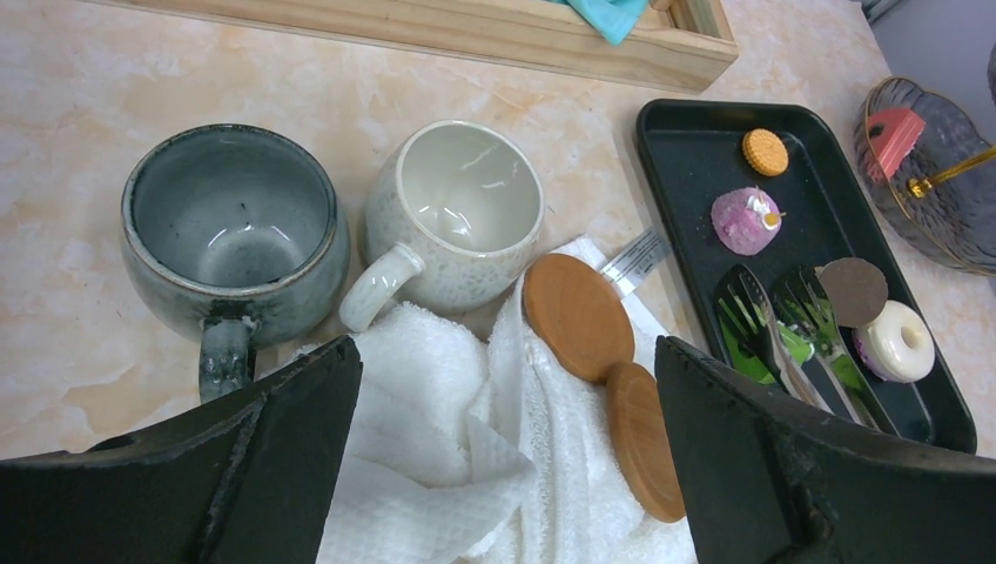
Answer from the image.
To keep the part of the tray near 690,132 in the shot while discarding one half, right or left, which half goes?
left
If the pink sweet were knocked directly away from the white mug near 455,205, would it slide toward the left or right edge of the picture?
right
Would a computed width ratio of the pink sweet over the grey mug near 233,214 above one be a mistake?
yes
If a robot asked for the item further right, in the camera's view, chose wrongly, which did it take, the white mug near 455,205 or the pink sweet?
the white mug
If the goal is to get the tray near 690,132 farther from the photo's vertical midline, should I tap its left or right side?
left
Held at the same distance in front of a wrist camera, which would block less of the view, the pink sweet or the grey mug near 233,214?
the pink sweet
